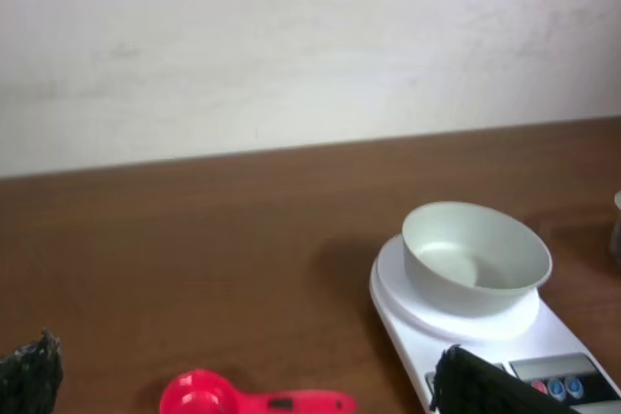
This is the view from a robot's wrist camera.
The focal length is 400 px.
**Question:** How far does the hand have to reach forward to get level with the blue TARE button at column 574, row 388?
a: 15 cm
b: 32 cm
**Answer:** a

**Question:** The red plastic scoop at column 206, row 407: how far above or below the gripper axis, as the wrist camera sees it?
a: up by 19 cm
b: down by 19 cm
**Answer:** b

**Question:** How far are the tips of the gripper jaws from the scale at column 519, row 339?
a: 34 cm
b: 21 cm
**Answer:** a

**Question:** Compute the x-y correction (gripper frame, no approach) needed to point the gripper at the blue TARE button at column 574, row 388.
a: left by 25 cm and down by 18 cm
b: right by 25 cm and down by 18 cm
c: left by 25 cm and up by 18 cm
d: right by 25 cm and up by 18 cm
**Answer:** b

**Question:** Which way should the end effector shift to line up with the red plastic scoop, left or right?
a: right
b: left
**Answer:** b

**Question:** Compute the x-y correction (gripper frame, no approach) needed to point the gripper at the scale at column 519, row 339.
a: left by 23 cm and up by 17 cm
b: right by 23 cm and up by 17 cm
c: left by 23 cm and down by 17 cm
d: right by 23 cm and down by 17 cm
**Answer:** d

